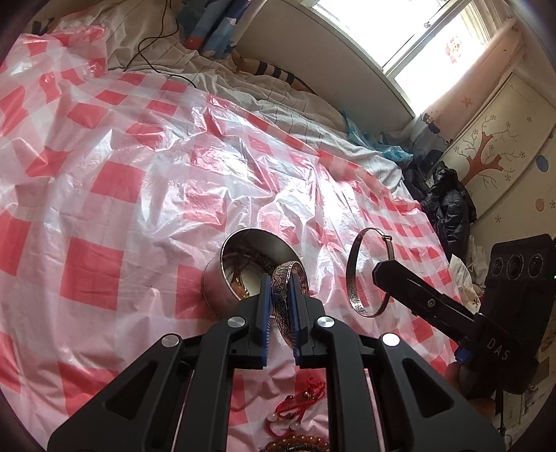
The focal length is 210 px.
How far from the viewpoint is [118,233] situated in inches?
6.31

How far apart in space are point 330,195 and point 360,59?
0.89 m

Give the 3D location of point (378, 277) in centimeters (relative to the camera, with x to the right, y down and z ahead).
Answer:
(6.1, 3.0, 11.5)

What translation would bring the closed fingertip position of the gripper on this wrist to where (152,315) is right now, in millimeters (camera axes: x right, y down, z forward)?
(-105, 40, 18)

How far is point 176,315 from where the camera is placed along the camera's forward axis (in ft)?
0.54

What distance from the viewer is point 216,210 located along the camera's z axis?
26.2 centimetres

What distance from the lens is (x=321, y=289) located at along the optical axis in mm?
271

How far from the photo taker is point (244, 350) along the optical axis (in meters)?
0.07

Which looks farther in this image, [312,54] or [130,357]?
[312,54]

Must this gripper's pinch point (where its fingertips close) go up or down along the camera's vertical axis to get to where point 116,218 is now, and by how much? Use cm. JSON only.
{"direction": "up", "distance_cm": 4.3}

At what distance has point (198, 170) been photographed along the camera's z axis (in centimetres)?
28.7

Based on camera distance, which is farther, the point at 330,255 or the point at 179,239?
the point at 330,255

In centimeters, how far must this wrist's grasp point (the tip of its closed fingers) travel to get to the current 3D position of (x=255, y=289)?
10.1

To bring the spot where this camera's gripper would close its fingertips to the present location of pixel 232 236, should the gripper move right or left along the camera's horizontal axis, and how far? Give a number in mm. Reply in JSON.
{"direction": "left", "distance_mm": 42}

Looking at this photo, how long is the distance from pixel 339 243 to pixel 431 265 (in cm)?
47.6

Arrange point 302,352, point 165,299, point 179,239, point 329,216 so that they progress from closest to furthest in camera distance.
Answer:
point 302,352
point 165,299
point 179,239
point 329,216

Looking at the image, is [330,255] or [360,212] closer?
[330,255]

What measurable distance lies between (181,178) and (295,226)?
0.18 metres

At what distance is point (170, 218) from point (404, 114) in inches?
56.82

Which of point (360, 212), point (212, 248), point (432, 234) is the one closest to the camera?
point (212, 248)

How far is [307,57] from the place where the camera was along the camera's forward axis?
29.76 inches

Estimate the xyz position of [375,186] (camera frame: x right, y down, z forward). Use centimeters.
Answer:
(34.7, -14.0, 68.6)

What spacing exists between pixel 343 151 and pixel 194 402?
0.76m

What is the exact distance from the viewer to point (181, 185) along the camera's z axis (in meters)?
0.25

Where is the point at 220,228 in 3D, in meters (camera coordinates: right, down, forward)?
(-0.067, 0.002, 0.252)

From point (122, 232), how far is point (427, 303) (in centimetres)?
24.4

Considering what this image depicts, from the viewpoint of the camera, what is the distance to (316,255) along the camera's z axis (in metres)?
0.32
